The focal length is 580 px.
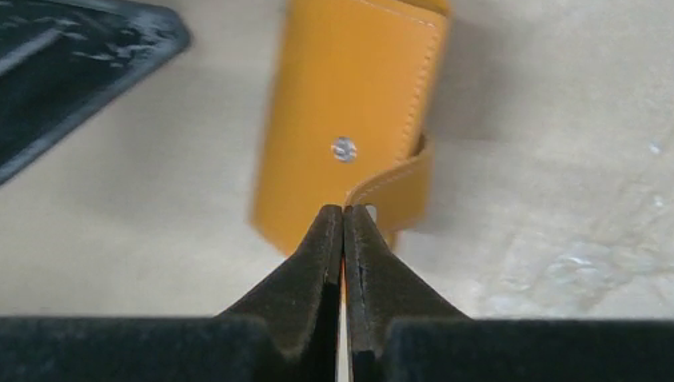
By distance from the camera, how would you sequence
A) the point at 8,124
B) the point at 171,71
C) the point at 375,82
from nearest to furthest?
the point at 8,124
the point at 375,82
the point at 171,71

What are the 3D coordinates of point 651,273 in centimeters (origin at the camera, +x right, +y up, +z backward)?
(11.3, -2.9, -20.6)

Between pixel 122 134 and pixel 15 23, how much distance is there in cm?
12.4

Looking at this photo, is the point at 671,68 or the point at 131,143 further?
the point at 131,143

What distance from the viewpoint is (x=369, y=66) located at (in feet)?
0.603

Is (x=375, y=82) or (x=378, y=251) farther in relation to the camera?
(x=375, y=82)

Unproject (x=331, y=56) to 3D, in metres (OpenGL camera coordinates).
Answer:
(-0.002, 0.046, -0.197)

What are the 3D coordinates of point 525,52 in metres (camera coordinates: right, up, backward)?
(0.066, 0.048, -0.199)

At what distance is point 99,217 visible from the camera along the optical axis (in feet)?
0.976

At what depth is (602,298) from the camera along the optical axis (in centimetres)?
21.5

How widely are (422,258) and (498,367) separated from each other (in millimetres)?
207

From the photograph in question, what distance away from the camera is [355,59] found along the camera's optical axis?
0.618 ft

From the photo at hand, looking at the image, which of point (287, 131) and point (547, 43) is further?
point (287, 131)

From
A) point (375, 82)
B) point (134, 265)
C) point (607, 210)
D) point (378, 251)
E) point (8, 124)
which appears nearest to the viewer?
point (378, 251)

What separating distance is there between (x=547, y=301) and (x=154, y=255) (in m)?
0.185

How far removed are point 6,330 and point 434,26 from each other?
0.489 feet

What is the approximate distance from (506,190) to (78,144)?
8.13 inches

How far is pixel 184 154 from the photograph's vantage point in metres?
0.266

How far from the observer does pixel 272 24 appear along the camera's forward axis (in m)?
0.231

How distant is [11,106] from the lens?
6.26 inches

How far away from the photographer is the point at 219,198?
0.266 m

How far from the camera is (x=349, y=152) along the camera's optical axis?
200 millimetres

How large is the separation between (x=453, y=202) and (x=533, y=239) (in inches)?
1.29
